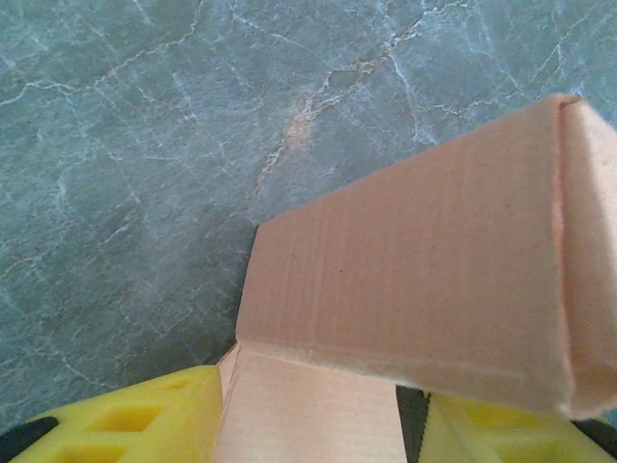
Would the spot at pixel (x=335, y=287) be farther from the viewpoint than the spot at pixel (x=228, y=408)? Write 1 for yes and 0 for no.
0

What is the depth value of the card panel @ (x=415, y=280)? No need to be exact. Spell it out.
Fifty-eight millimetres

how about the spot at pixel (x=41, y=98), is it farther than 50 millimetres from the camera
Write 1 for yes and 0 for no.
1

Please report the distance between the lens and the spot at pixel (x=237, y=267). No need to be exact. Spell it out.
One hundred thirty-three millimetres

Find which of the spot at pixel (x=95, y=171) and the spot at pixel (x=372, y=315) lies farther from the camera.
The spot at pixel (x=95, y=171)

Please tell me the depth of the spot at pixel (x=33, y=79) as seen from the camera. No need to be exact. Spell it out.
One hundred five millimetres

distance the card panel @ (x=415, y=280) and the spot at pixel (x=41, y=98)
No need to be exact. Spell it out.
One hundred thirteen millimetres

